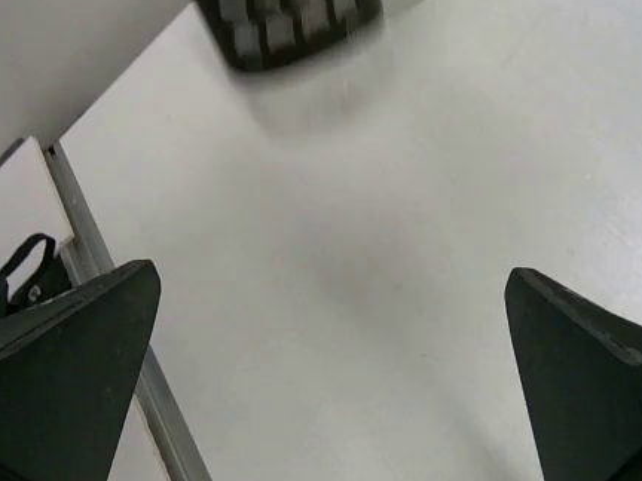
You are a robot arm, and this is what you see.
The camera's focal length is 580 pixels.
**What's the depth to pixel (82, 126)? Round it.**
71 cm.

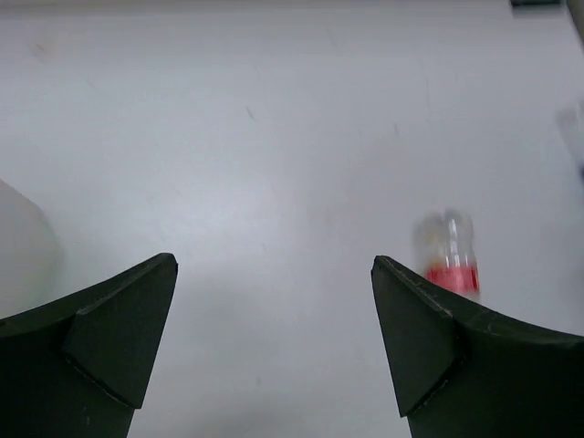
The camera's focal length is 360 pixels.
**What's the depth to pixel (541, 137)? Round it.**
56 cm.

